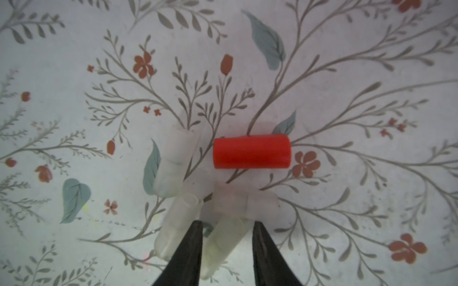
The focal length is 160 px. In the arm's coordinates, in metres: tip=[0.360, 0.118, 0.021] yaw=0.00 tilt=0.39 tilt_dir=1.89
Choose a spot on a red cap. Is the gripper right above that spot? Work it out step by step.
Red cap: pixel (261, 151)
Spot straight below the gripper: (226, 226)
Error right in the picture: about 0.019 m
Error up in the picture: about 0.046 m
Picture right, in the arm's axes = (cos(yaw), sin(yaw)) = (cos(0.00), sin(0.00)) = (1.000, 0.000)
Picture up, in the arm's axes = (-sin(yaw), cos(yaw)) = (0.000, 1.000)
Move = error right * picture right + error up * picture up = 0.019 * (1.000, 0.000) + 0.046 * (0.000, 1.000) = (0.019, 0.046) m
New position = tip + move = (0.360, 0.118) + (0.019, 0.046) = (0.379, 0.164) m
Length of the move = sqrt(0.019^2 + 0.046^2) = 0.050 m
Lined up (within 0.02 m)? 0.050 >= 0.02, so no
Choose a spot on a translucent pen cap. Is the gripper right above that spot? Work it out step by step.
Translucent pen cap: pixel (248, 203)
Spot straight below the gripper: (226, 226)
Error right in the picture: about 0.013 m
Error up in the picture: about 0.014 m
Picture right, in the arm's axes = (cos(yaw), sin(yaw)) = (cos(0.00), sin(0.00)) = (1.000, 0.000)
Picture up, in the arm's axes = (-sin(yaw), cos(yaw)) = (0.000, 1.000)
Move = error right * picture right + error up * picture up = 0.013 * (1.000, 0.000) + 0.014 * (0.000, 1.000) = (0.013, 0.014) m
New position = tip + move = (0.360, 0.118) + (0.013, 0.014) = (0.373, 0.132) m
Length of the move = sqrt(0.013^2 + 0.014^2) = 0.019 m
Lined up (within 0.02 m)? 0.019 < 0.02, so yes
